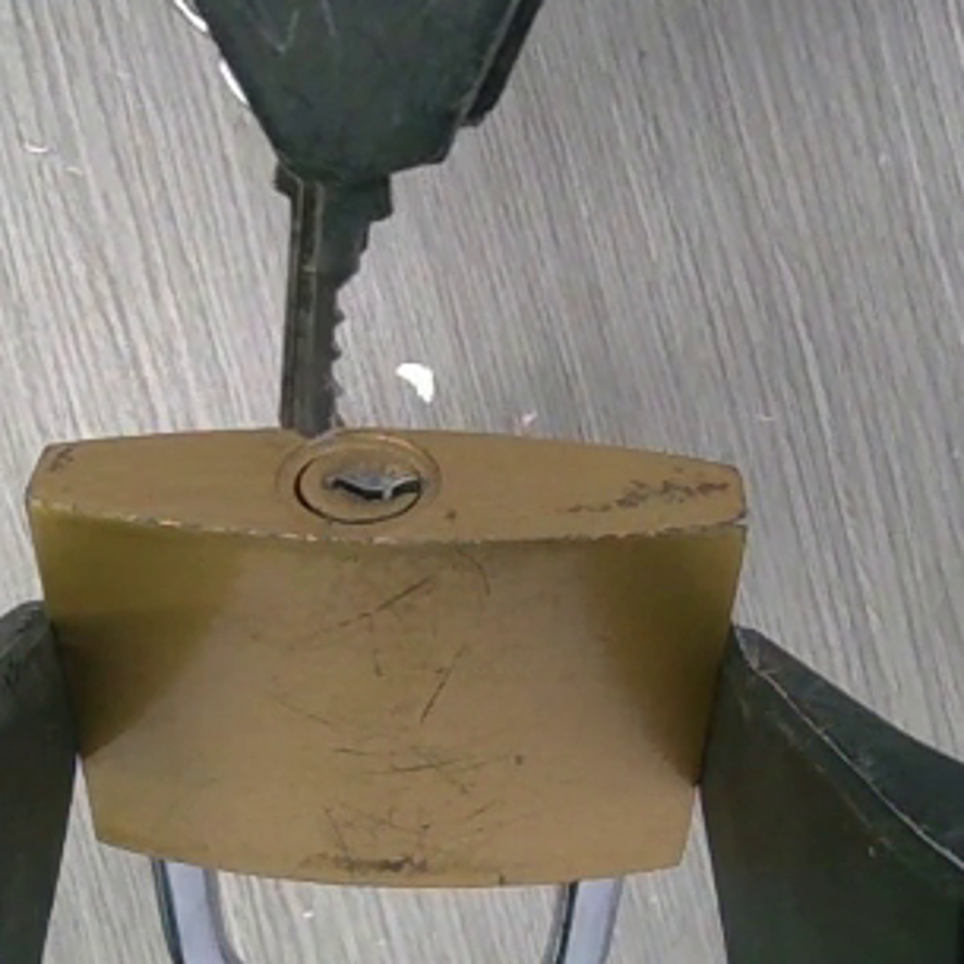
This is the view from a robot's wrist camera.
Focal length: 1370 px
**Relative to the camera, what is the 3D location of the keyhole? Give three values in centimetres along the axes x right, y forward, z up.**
-0.5, 12.9, 0.1

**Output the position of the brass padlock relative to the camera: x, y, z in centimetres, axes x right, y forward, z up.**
-0.3, 12.9, -1.5

